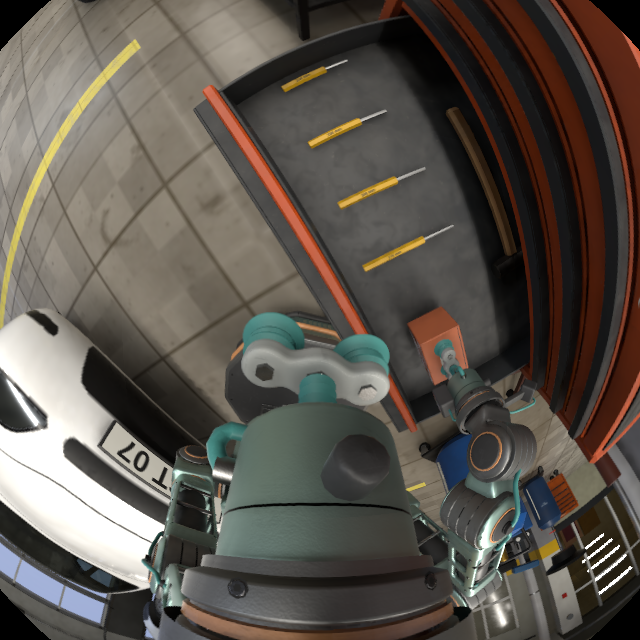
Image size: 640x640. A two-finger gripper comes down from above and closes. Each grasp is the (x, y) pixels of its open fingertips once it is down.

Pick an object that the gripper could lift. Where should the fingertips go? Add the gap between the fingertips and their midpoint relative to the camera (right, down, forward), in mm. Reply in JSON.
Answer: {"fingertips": [[406, 235], [414, 255]], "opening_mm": 36, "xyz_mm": [145, -120, 375]}

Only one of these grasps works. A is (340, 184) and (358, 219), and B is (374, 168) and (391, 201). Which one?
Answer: B

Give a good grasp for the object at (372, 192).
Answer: [[377, 174], [388, 196]]

